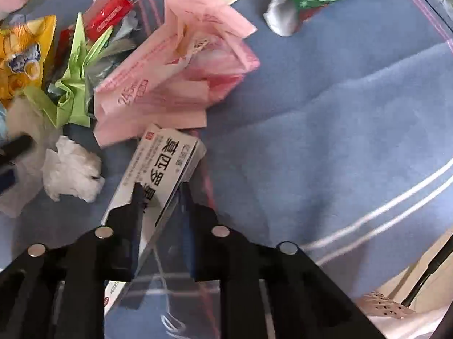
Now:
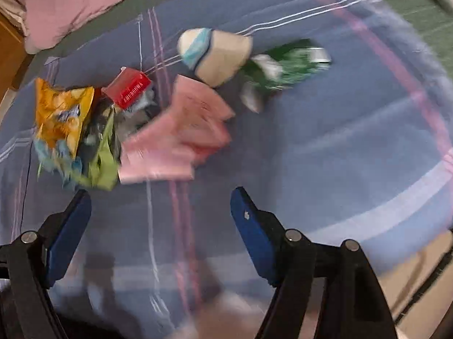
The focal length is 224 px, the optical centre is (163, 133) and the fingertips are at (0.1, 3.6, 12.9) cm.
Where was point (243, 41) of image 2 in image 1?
out of view
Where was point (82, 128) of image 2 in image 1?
[44, 76]
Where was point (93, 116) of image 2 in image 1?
[59, 62]
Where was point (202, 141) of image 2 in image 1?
[216, 69]
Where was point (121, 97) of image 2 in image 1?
[92, 25]
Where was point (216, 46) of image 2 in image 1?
out of view
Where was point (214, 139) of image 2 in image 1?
[236, 63]
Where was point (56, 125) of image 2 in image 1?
[10, 79]
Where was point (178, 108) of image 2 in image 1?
[174, 26]
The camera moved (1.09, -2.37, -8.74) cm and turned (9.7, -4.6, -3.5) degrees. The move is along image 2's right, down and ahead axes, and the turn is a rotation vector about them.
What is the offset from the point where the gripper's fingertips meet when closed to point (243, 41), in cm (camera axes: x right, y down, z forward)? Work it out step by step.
Same point in image 1: out of view, so can't triangulate
Depth by eye ≈ 26.9 cm
Right of the camera ≈ 10.9 cm
Down from the camera ≈ -12.4 cm
From the fingertips = (right, down, depth) - fingertips = (10.9, -12.4, 26.9) - (0.1, 3.6, 12.9) = (10.8, -16.0, 14.0) cm
If I closed now, would that point be between the fingertips? no
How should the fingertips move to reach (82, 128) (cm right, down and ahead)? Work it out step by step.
Same point in image 1: (44, 76)
Lens distortion: too large to triangulate
Depth by eye ≈ 31.3 cm
Right of the camera ≈ -11.8 cm
Down from the camera ≈ -0.7 cm
From the fingertips = (right, down, depth) - fingertips = (-11.8, -0.7, 31.3) - (0.1, 3.6, 12.9) = (-11.9, -4.3, 18.4) cm
If I closed now, would that point be between the fingertips? no
